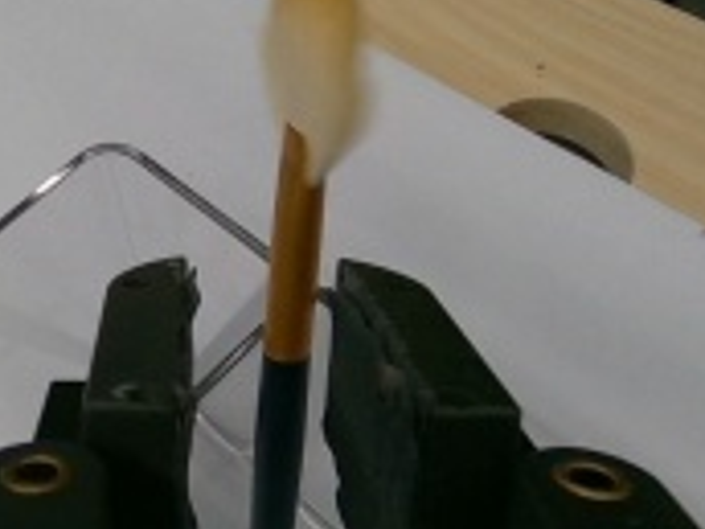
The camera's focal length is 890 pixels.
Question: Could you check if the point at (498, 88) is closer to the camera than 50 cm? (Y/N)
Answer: Y

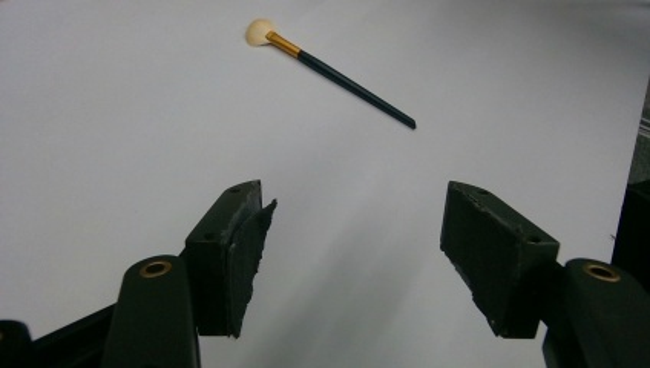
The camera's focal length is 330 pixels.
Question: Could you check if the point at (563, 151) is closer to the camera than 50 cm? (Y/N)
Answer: Y

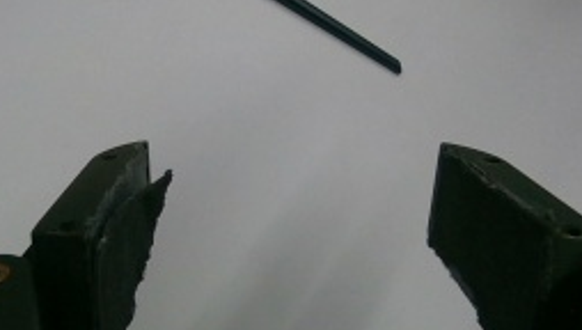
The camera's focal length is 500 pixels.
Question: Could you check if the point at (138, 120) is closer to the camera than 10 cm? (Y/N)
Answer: N

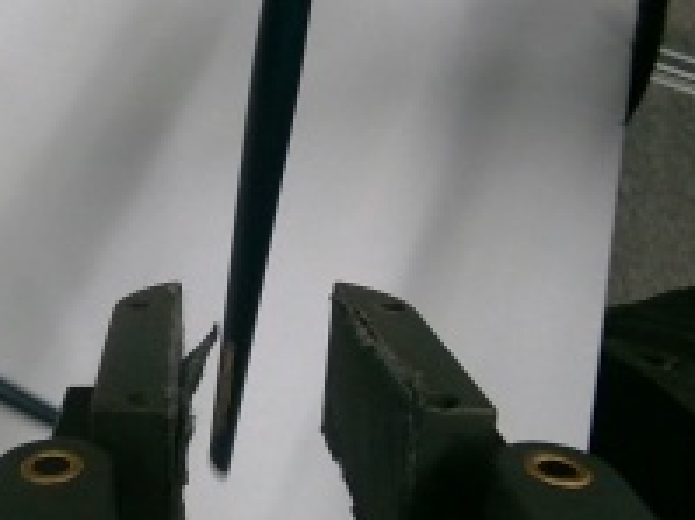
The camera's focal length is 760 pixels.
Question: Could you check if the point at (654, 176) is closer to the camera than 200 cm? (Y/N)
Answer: Y

